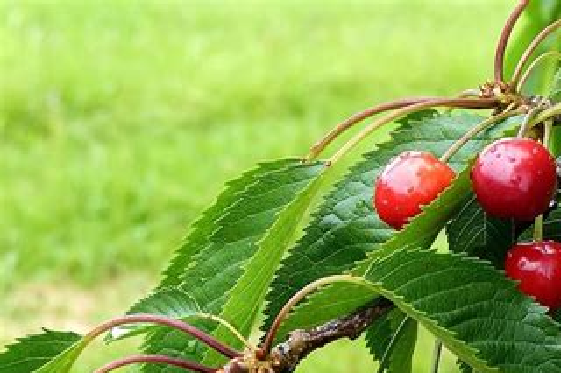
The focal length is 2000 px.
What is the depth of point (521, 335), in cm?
49.6
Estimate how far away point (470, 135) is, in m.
0.55
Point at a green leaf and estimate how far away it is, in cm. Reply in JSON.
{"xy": [395, 356], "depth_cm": 58.0}
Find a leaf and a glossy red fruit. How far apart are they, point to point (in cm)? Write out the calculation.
Leaf: at (356, 207), depth ≈ 55.9 cm
Glossy red fruit: at (514, 179), depth ≈ 50.2 cm
Difference across the image ≈ 4.2 cm
Depth difference = 55.9 - 50.2 = 5.7 cm
Distance = √(difference across the image² + depth difference²) = √(4.2² + 5.7²) = 7.1 cm
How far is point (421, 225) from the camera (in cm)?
50.8
